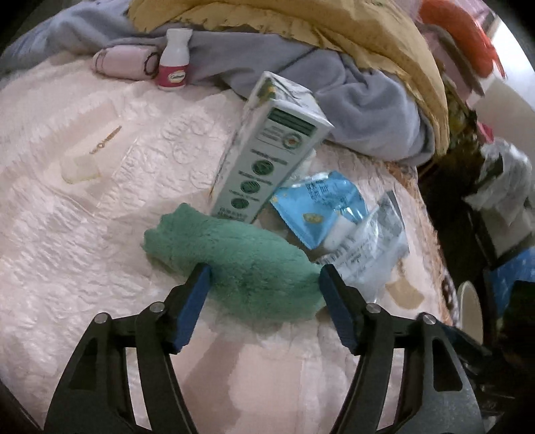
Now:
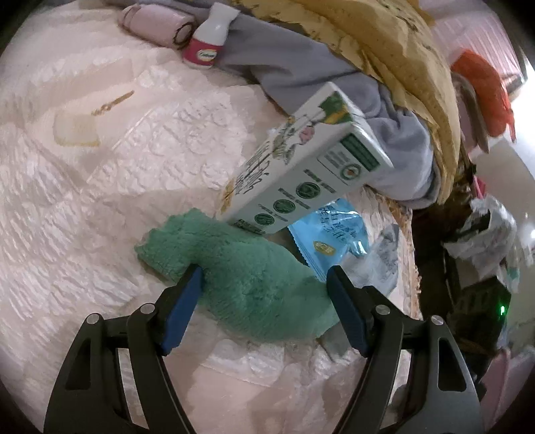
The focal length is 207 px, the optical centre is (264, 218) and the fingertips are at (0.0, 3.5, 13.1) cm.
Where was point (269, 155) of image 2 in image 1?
[230, 147]
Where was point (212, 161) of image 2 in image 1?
[199, 166]
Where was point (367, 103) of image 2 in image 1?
[331, 75]
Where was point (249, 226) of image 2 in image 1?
[231, 212]
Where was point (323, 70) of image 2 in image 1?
[282, 58]
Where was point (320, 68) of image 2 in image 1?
[279, 57]
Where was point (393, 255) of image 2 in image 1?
[393, 218]
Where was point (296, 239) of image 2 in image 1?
[283, 215]
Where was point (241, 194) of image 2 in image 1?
[216, 186]
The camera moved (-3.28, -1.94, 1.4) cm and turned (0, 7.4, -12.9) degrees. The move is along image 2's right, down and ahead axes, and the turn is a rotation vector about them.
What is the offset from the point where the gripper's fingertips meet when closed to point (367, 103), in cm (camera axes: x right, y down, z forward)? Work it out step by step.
Match in image 1: (331, 75)
Lens distortion: large, but it has little effect on this depth
Corrected for the turn = (331, 75) rotated by (0, -7.4, 12.9) degrees = (331, 96)
Shift in x = 331 - 367 = -36 px
Pixels from centre = 331 - 264 = 67 px
Depth = (focal length * move right - pixels from centre * move ahead) / shift = (207 * (-3.28) - 67 * 1.4) / (-36) = (-678.96 - 93.8) / (-36) = -772.76 / (-36) = 21.5 cm
Right of the camera ≈ 13.4 cm
Down from the camera ≈ -14.9 cm
From the fingertips = (right, down, depth) - fingertips = (13.4, -14.9, 21.5) - (0.0, 3.5, 13.1) = (13.4, -18.4, 8.4) cm
Between the fingers? no
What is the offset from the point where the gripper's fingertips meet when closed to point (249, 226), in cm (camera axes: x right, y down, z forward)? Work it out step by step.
Match in image 1: (231, 212)
Lens distortion: small
Corrected for the turn = (231, 212) rotated by (0, -7.4, 12.9) degrees = (205, 201)
Shift in x = 205 - 249 = -44 px
Pixels from centre = 205 - 264 = -59 px
Depth = (focal length * move right - pixels from centre * move ahead) / shift = (207 * (-3.28) - (-59) * 1.4) / (-44) = (-678.96 - (-82.6)) / (-44) = -596.36 / (-44) = 13.6 cm
Right of the camera = (x - centre x) * depth / focal length = (249 - 264) * 13.6 / 207 = -1.0 cm
Down from the camera = (y - centre y) * depth / focal length = (226 - 218) * 13.6 / 207 = 0.5 cm
From the fingertips = (right, down, depth) - fingertips = (-1.0, 0.5, 13.6) - (0.0, 3.5, 13.1) = (-1.0, -3.0, 0.5) cm
Between the fingers? no
